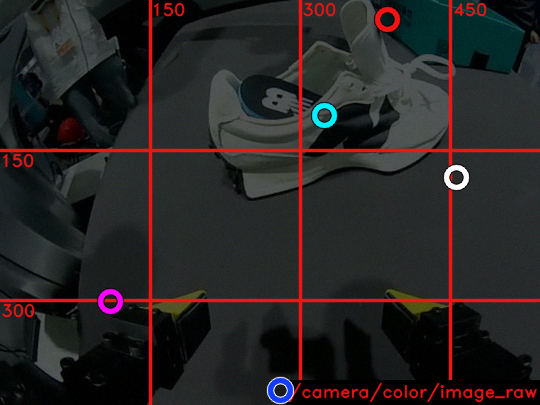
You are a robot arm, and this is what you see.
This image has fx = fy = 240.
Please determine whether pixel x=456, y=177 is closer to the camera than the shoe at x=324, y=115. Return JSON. {"result": false}
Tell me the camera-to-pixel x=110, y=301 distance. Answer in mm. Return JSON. {"result_mm": 233}
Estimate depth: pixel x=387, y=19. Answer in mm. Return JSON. {"result_mm": 426}
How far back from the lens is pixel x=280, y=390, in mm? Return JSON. {"result_mm": 162}
